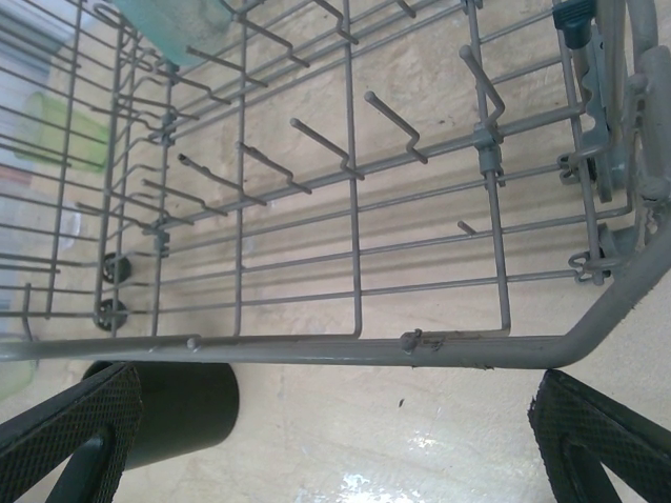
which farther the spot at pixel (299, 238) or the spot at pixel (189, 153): the spot at pixel (189, 153)
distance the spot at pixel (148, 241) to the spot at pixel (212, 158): 12.4 centimeters
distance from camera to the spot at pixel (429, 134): 28.9 centimeters
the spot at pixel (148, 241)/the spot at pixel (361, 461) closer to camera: the spot at pixel (361, 461)
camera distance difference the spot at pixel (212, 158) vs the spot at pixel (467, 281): 16.7 centimeters
